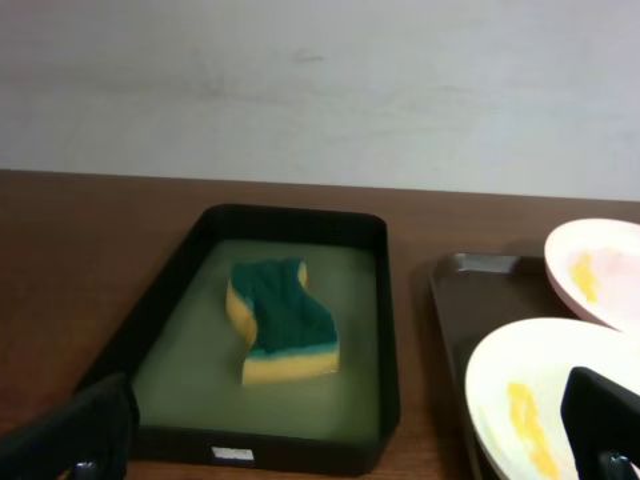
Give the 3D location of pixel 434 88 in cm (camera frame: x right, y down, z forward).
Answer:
(14.9, -19.7, 55.4)

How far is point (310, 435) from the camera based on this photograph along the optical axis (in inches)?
10.78

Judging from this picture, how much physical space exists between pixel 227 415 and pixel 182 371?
2.11 inches

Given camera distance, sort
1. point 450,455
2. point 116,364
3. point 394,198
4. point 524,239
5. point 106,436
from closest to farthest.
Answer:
point 106,436
point 450,455
point 116,364
point 524,239
point 394,198

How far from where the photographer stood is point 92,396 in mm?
84

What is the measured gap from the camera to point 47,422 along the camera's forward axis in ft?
0.243

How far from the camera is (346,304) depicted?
15.23 inches

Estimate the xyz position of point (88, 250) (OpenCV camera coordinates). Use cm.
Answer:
(-23.7, 1.0, 46.3)

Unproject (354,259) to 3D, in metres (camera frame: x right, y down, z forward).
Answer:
(0.036, 0.020, 0.451)

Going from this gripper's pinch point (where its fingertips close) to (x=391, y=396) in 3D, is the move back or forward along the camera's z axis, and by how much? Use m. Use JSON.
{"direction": "forward", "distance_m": 0.187}

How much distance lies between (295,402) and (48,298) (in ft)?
0.808

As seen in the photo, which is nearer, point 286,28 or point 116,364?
point 116,364

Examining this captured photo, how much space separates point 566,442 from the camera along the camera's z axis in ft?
0.887

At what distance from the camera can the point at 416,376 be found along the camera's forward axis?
32.2 cm

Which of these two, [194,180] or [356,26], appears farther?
[194,180]

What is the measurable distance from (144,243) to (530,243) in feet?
1.437

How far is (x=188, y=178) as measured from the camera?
0.631m

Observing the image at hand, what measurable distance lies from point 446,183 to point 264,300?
1.239 ft

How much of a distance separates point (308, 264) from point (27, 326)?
0.786 ft

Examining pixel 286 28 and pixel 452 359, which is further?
pixel 286 28

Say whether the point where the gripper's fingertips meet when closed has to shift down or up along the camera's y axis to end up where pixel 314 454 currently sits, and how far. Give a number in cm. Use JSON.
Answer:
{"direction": "down", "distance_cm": 8.3}

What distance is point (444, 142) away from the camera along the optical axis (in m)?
0.588

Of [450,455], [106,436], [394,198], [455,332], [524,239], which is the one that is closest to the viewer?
[106,436]

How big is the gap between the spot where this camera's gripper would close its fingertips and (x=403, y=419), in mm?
220

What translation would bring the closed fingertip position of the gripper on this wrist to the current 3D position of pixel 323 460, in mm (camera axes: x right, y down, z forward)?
(-4, 88, 144)

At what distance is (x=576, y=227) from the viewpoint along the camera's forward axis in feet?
1.476

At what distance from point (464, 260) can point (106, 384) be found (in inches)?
16.03
